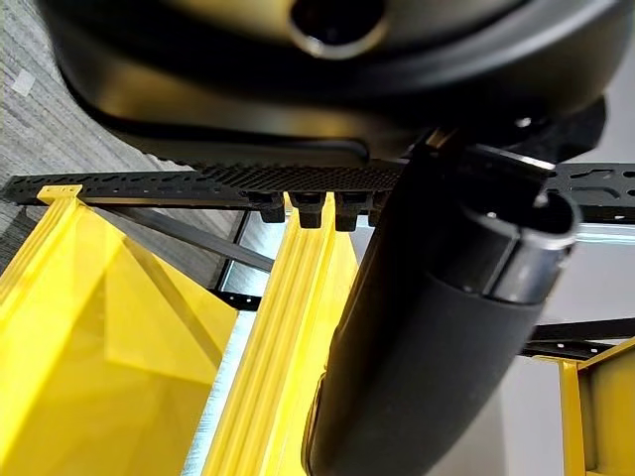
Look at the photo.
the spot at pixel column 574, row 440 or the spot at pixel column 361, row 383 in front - The spot at pixel column 361, row 383.
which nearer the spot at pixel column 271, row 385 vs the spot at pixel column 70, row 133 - The spot at pixel column 271, row 385.
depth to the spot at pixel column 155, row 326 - 55.9 cm.
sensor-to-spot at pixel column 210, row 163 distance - 7.1 cm.
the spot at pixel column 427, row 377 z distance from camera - 6.2 cm.
